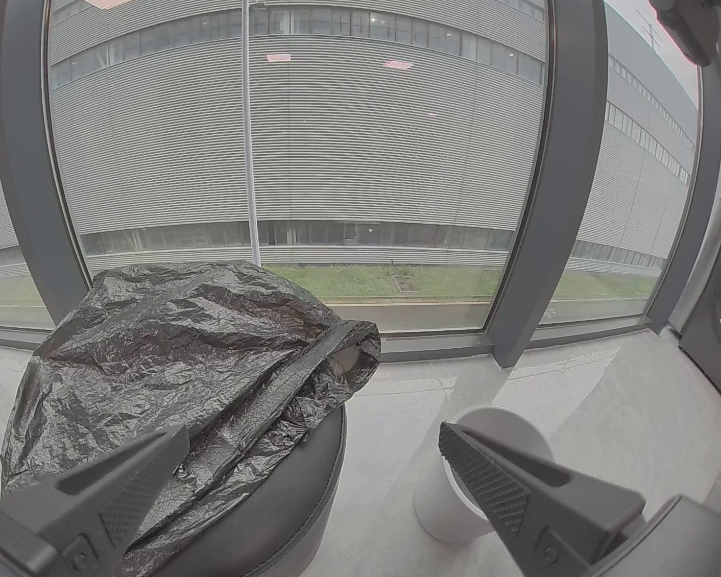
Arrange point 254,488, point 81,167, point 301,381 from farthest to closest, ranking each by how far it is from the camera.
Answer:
point 81,167, point 301,381, point 254,488

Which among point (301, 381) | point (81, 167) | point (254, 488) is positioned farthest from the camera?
point (81, 167)

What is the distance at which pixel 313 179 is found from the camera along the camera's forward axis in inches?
24.41

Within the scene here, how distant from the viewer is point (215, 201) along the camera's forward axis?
585mm

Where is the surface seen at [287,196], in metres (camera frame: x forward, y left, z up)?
(0.625, 0.177, 0.232)

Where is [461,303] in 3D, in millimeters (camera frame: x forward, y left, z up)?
(920, -356, -51)

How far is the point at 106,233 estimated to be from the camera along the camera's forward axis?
535mm

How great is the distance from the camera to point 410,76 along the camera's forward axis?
53.7 cm

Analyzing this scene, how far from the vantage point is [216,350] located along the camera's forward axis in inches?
7.53

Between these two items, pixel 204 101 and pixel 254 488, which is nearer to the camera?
pixel 254 488

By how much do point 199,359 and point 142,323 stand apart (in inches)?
2.45

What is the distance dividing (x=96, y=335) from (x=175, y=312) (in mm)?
81

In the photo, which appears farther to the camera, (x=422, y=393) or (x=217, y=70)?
(x=422, y=393)

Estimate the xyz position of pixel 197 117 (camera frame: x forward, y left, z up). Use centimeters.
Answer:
(47.4, 35.9, 40.5)

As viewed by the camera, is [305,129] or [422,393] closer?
[305,129]

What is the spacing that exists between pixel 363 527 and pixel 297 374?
1.624 feet

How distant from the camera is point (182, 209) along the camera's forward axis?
1.875 ft

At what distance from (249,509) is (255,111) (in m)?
0.686

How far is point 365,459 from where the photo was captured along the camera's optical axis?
0.570 m

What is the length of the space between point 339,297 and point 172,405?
0.666 meters

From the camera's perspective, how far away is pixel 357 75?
1.686 feet

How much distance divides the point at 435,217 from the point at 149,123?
0.784 m

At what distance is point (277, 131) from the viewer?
54.1 cm
